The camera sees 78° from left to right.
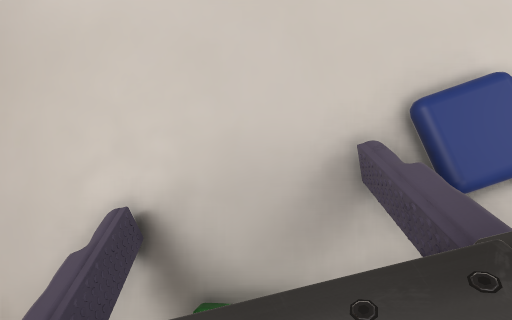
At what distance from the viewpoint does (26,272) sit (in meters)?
0.162

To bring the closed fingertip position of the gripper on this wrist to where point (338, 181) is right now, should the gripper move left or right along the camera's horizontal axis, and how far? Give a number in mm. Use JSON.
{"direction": "right", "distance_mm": 45}

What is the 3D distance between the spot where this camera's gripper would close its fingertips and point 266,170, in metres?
0.016

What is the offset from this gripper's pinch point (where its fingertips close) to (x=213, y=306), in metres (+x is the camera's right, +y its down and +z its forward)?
(-0.014, 0.049, -0.011)

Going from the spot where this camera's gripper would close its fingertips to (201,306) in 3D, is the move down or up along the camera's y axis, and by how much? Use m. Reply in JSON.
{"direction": "down", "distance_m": 0.049}

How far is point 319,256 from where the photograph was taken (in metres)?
0.149

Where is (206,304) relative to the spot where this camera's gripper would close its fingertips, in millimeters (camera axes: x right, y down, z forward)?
(-17, 50, -8)

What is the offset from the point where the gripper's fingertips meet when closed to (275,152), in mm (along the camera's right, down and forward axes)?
(15, -20, 8)

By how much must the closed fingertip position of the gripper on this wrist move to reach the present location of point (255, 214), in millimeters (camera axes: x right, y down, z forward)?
(5, 11, 3)

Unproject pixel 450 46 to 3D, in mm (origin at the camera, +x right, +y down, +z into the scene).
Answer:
(98, -57, 160)

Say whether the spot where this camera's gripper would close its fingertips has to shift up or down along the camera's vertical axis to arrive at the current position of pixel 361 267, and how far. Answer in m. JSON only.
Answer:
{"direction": "down", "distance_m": 0.034}

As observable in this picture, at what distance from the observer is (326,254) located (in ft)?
0.488

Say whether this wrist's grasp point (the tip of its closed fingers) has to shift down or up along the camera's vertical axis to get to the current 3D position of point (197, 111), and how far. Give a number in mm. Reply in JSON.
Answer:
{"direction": "up", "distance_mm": 42}

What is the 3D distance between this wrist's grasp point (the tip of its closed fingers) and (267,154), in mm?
23

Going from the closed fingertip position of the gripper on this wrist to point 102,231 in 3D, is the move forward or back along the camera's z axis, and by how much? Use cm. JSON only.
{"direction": "back", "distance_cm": 1.9}

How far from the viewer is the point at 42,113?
0.579 ft

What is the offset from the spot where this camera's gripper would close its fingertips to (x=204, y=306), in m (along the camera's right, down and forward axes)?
(-0.018, 0.049, -0.011)
